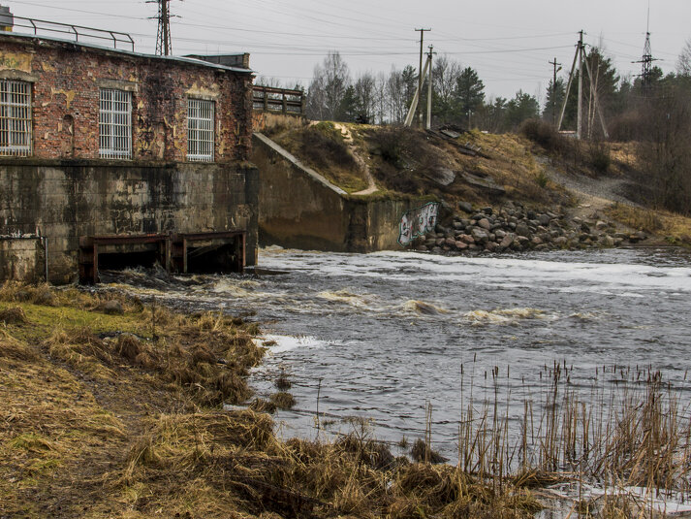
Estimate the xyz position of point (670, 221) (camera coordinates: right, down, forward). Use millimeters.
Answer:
(18300, -2131, 45906)

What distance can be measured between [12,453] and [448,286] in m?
20.3

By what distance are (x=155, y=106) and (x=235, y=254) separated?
599cm

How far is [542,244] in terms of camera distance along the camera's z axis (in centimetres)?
4194

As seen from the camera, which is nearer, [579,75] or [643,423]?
[643,423]

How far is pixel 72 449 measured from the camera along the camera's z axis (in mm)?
7829

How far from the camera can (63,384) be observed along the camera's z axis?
33.7 ft

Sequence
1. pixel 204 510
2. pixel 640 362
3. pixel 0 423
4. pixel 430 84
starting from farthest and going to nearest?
pixel 430 84, pixel 640 362, pixel 0 423, pixel 204 510

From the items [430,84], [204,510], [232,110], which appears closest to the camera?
[204,510]

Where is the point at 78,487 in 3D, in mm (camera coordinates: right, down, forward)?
(-2162, 1854, 6932)

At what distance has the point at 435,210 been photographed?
42443 millimetres

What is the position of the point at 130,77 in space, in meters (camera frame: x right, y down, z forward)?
(-6.53, -5.55, 25.78)

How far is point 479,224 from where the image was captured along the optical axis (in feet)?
140

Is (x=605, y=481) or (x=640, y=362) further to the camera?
(x=640, y=362)

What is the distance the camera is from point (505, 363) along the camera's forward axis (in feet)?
48.4

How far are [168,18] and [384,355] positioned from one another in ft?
131

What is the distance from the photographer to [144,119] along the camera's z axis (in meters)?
26.3

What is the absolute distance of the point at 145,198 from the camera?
26035 millimetres

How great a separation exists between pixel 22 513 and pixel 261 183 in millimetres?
33336

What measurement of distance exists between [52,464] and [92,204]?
59.0 feet

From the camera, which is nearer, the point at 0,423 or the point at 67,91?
the point at 0,423

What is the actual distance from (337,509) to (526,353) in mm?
9577

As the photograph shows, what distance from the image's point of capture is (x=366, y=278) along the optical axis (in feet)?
92.8
